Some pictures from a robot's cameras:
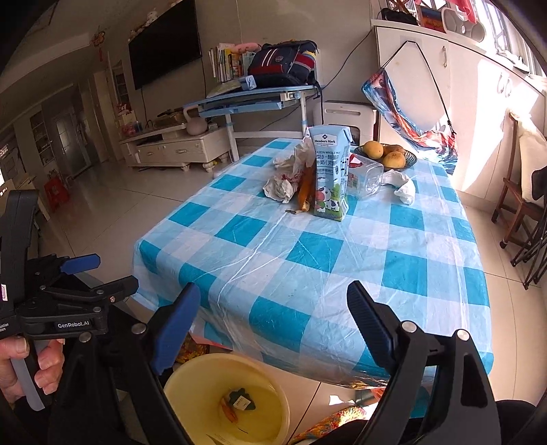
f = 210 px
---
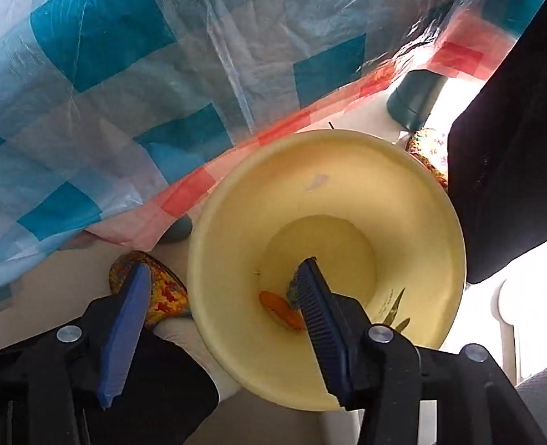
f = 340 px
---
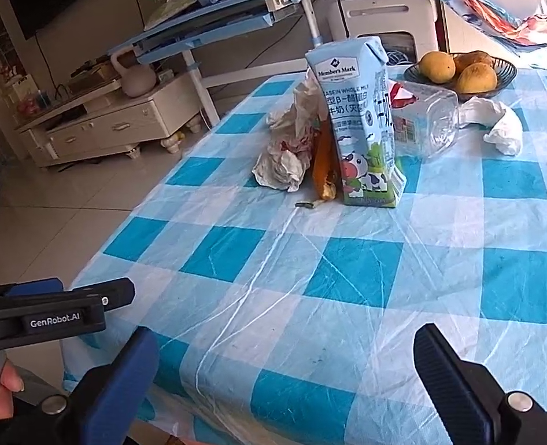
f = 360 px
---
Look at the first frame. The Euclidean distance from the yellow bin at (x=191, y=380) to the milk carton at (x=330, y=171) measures 17 inches.
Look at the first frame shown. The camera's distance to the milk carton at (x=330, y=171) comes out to 9 inches.
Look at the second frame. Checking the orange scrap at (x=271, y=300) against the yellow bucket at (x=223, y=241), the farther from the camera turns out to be the orange scrap.
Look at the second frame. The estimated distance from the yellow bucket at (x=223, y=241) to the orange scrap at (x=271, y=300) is 7 inches.
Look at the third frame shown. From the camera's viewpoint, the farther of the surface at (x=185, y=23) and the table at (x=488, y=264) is the surface at (x=185, y=23).
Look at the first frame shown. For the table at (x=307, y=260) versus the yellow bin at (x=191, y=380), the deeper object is the yellow bin.
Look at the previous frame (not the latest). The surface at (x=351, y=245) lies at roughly 19 inches from the camera.
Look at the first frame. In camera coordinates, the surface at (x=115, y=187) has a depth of 73 inches.
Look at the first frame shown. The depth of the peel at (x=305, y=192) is 12 inches.
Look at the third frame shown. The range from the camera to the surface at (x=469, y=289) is 7 inches.
